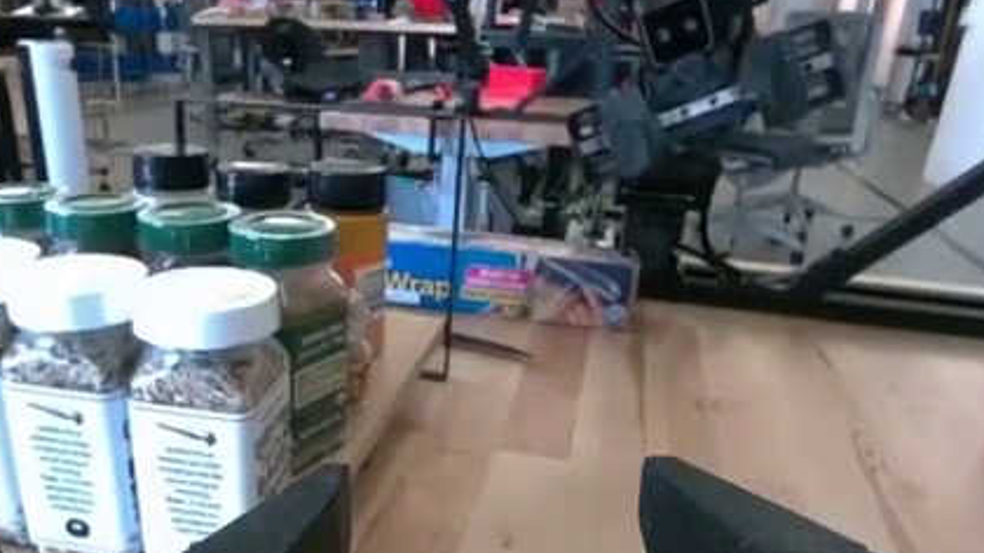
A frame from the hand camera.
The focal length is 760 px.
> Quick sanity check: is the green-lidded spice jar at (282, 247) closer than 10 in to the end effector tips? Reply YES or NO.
YES.
